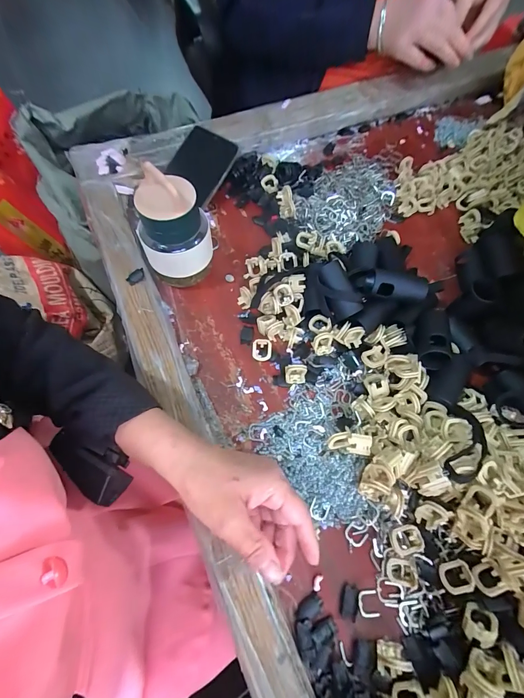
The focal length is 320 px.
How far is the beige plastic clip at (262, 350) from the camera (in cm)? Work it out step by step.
Opposite edges: (262, 338), (262, 362)
Actual span ≈ 2.7 cm
Span in the image = 362 - 338 = 24 px
Depth = focal length × actual span / span in the image = 320 × 2.7 / 24 = 36.0 cm
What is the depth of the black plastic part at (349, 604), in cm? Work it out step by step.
Opposite edges: (350, 583), (348, 619)
Actual span ≈ 3.1 cm
Span in the image = √((350 - 348)² + (619 - 583)²) = 36 px
Depth = focal length × actual span / span in the image = 320 × 3.1 / 36 = 27.6 cm
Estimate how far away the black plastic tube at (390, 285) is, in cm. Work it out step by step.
Opposite edges: (350, 276), (429, 291)
Actual span ≈ 9.1 cm
Span in the image = √((429 - 350)² + (291 - 276)²) = 80 px
Depth = focal length × actual span / span in the image = 320 × 9.1 / 80 = 36.4 cm
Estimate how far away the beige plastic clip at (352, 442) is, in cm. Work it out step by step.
Opposite edges: (328, 439), (371, 446)
Actual span ≈ 4.3 cm
Span in the image = √((371 - 328)² + (446 - 439)²) = 44 px
Depth = focal length × actual span / span in the image = 320 × 4.3 / 44 = 31.3 cm
